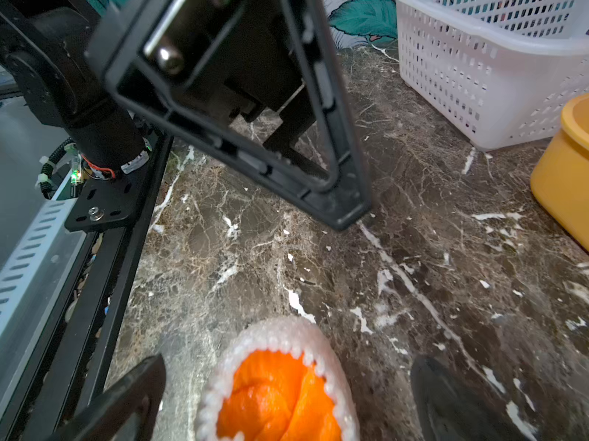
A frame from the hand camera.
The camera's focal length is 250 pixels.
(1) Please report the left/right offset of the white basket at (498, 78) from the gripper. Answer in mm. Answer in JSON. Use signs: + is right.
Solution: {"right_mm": 177}
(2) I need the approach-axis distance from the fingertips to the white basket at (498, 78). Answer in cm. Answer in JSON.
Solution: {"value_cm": 17.6}
